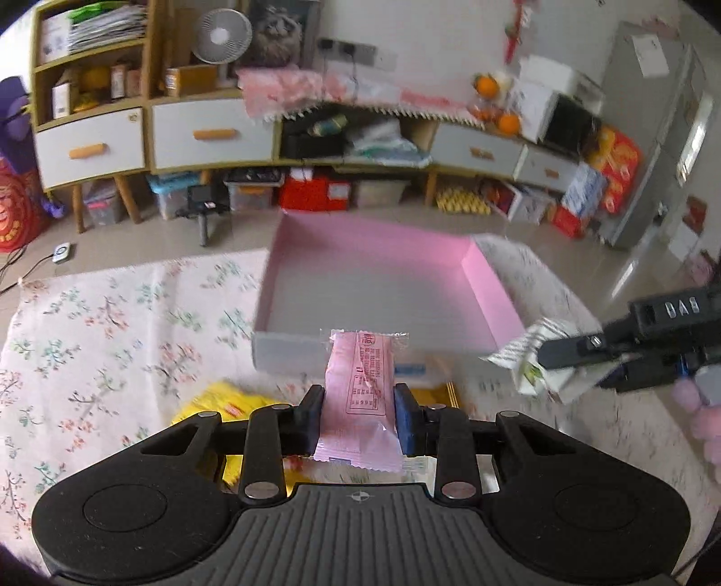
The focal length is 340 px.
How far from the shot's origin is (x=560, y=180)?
1399 millimetres

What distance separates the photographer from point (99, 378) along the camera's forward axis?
0.733 feet

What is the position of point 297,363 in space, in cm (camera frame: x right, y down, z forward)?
(-5.1, 4.1, 26.1)

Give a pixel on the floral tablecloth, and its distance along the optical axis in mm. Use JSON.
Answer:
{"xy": [113, 325], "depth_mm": 265}

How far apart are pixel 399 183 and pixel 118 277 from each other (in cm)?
107.7

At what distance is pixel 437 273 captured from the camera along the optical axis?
421 mm

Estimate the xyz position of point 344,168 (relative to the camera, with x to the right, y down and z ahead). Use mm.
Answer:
(-57, -466, 1029)

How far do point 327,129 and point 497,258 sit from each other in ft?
2.23

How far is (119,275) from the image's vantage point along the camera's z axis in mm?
310

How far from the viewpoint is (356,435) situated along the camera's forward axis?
0.12 meters

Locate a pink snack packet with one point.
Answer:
[361, 397]

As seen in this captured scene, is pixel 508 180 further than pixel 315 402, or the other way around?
pixel 508 180

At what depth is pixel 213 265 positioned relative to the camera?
355mm

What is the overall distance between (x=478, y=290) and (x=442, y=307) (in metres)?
0.06

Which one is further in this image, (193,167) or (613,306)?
(613,306)

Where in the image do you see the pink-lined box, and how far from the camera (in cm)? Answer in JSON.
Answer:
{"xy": [383, 289], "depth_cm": 37.8}

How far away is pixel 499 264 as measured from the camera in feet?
1.58

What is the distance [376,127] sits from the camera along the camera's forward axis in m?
1.03

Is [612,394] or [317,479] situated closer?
[317,479]

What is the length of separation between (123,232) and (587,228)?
7.174ft

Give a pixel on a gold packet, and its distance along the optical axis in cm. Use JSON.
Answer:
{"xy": [444, 392], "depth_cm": 27.5}
